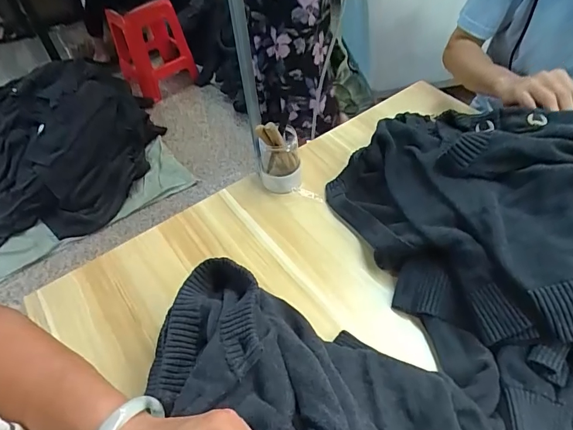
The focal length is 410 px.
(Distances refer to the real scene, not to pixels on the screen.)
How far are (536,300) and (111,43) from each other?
2207 mm

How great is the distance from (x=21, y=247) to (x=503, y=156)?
1.82 metres

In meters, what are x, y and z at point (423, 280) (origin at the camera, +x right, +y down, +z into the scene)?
(0.211, 0.100, 0.630)

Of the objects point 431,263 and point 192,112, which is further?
point 192,112

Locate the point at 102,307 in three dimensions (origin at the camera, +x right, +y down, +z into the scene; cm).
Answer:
(-31.4, 15.8, 70.3)

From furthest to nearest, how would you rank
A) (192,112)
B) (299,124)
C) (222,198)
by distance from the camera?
(192,112), (299,124), (222,198)

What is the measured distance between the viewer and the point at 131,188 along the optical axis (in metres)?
1.84

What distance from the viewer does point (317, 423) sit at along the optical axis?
36.9 cm

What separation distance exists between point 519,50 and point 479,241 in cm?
54.2

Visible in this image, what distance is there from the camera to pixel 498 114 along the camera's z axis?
68.0cm

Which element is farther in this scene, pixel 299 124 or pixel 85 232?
pixel 85 232

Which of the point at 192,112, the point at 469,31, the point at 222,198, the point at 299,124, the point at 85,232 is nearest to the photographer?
the point at 222,198

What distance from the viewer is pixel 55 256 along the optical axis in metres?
1.66

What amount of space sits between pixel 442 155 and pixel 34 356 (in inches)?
23.60

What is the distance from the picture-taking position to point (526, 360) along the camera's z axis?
53.5 centimetres

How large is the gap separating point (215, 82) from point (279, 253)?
177.8cm

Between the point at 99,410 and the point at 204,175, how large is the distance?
64.77 inches

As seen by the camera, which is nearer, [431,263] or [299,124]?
[431,263]

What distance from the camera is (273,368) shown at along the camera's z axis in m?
0.43

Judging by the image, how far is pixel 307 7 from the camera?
1.28m

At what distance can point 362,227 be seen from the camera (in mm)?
731

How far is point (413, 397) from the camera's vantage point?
50.4cm

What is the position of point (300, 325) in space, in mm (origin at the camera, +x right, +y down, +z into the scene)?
(18, 141, 525)
